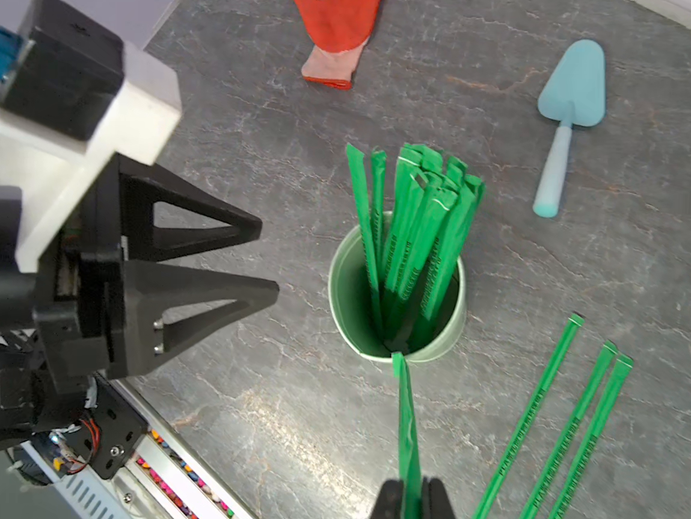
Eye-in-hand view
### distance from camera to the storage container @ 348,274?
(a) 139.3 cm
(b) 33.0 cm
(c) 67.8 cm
(b)

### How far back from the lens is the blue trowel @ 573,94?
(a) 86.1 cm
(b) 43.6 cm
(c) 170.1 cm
(b)

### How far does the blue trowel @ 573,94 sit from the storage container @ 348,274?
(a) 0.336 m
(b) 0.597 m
(a)

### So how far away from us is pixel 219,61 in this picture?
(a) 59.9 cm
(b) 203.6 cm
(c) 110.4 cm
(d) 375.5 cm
(a)

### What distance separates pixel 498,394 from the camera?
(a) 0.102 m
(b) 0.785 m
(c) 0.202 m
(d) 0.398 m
(d)

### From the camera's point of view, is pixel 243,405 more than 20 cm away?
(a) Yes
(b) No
(a)

